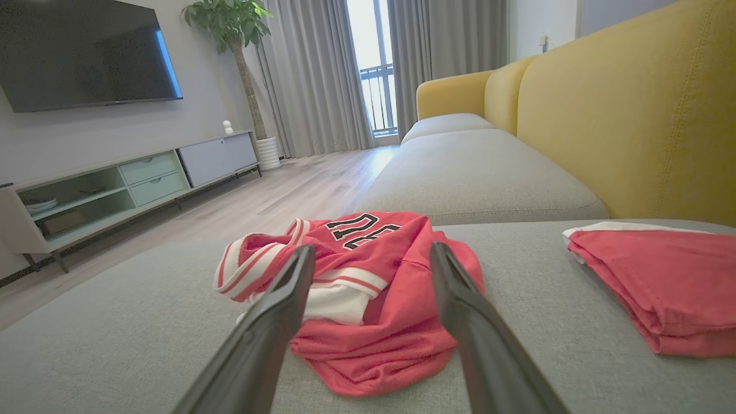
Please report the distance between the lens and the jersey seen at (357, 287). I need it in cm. 22.8
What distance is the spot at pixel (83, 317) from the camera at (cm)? 35.6
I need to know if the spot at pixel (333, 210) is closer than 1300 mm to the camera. no
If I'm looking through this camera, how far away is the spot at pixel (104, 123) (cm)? 195.6
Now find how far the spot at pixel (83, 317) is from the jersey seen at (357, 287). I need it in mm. 394
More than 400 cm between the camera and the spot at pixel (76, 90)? no
